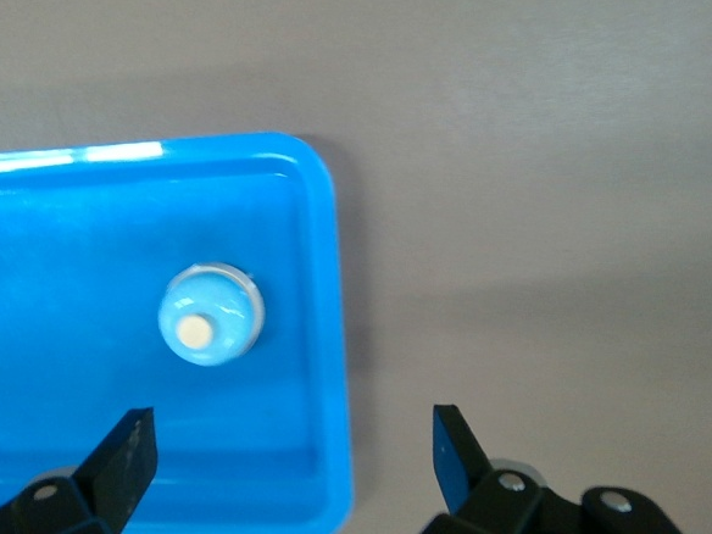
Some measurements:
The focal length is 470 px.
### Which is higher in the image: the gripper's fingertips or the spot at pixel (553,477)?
the gripper's fingertips

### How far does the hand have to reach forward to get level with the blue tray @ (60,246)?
16 cm

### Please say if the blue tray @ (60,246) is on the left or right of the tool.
left

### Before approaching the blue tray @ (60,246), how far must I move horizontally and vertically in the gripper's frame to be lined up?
left by 17 cm; up by 4 cm

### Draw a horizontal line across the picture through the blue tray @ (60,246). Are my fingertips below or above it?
below

